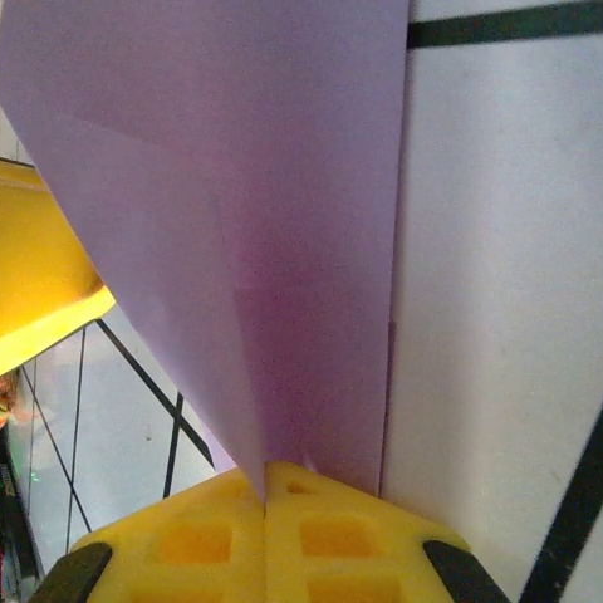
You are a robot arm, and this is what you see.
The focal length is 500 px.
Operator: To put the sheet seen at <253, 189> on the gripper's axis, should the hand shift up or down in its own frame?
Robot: up
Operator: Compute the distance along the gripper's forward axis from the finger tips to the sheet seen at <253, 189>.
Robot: 2.0 cm
